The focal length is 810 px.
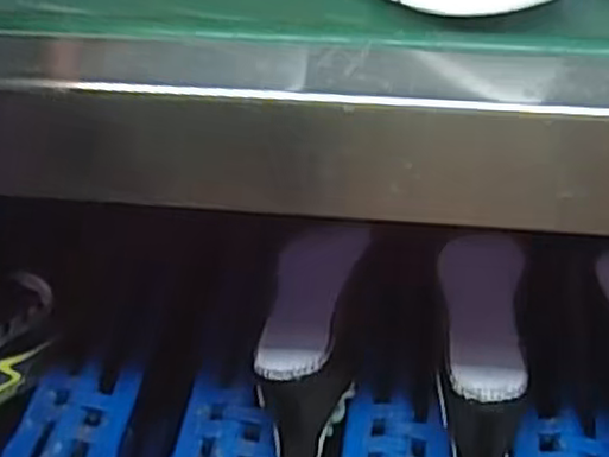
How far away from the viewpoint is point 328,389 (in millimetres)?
659

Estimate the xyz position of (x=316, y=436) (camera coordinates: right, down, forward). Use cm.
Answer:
(1.1, 16.1, 65.1)

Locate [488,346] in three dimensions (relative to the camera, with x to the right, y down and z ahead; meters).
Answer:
(0.147, 0.092, 0.641)

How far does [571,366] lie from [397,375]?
6.27 inches

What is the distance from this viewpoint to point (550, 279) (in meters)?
0.76

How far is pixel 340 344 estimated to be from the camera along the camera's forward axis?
0.65m

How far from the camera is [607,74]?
34.3cm

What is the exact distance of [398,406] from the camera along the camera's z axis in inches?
28.11

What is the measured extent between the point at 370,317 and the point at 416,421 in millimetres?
100

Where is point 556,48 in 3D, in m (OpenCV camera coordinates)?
(0.117, -0.083, 0.362)

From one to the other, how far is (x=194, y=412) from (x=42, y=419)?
130mm

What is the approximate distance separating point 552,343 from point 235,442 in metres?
0.30

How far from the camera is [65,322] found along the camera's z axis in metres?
0.84

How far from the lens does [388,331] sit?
0.74 meters

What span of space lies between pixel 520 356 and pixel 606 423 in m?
0.13

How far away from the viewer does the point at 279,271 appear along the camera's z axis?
761mm

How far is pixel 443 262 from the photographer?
0.73m
